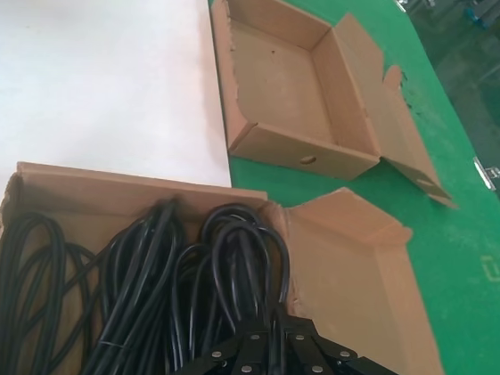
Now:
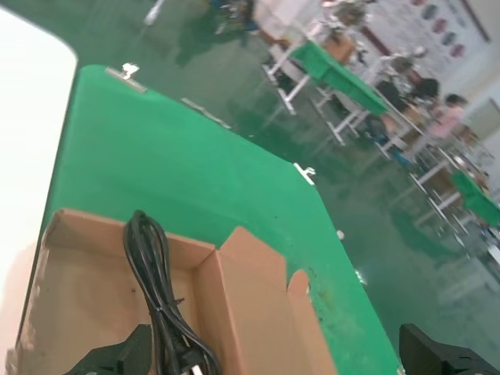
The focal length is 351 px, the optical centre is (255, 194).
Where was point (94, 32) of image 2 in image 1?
out of view
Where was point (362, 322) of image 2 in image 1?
[446, 119]
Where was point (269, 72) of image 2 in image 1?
out of view
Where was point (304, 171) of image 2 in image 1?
[397, 0]
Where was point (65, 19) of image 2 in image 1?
out of view
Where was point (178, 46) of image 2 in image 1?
out of view
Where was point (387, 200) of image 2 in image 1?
[478, 71]
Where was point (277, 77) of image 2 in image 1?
out of view
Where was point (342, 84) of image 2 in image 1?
out of view
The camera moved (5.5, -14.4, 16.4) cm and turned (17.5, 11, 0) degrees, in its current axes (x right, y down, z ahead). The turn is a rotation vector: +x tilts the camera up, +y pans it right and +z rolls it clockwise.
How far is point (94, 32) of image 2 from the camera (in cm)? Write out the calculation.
In image 1: out of view, so can't triangulate
Estimated depth ≈ 244.6 cm
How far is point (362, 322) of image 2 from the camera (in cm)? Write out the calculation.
In image 1: (446, 119)
Lens distortion: small
With the camera's turn undone = (446, 119) rotated by (-17.5, -11, 0) degrees = (363, 229)
Disparity in y = 229 − 322 = -93 px
Pixels from centre = 229 − 194 = 35 px
Depth = (focal length × move down − pixels from centre × move ahead) / disparity = (351 × (-14.4) − 35 × 16.4) / (-93) = (-5054.4 − 574) / (-93) = -5628.4 / (-93) = 60.5 cm
